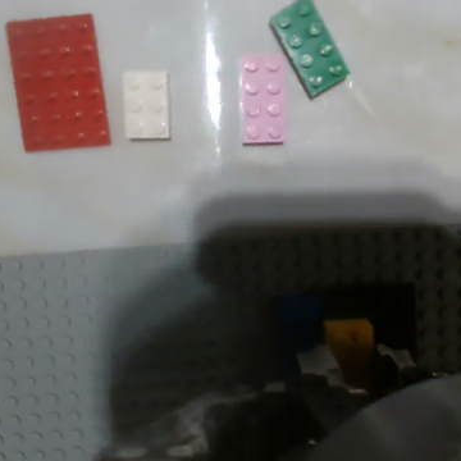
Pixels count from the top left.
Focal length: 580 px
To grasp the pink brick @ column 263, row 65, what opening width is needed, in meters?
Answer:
0.016 meters.
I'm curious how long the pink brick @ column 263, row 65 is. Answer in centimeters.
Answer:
3.3 centimeters.
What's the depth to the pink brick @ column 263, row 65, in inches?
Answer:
8.4 inches.
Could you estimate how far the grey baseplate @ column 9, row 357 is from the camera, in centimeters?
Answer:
23.0 centimeters.
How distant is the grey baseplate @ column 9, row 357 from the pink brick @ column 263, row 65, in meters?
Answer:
0.150 meters.
